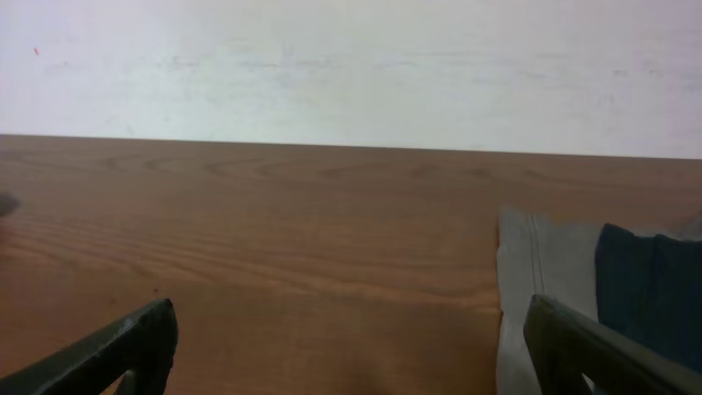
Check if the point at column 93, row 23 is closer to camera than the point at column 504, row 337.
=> no
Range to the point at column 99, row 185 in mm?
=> 530 millimetres.
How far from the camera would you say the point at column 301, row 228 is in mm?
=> Its depth is about 420 millimetres.
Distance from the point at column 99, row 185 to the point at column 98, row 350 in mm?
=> 568 millimetres or so.
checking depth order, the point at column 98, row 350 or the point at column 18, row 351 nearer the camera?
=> The point at column 98, row 350 is closest.
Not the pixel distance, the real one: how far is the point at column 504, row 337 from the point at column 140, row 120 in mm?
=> About 691 millimetres, straight-line.
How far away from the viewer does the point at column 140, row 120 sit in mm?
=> 666 millimetres, roughly.
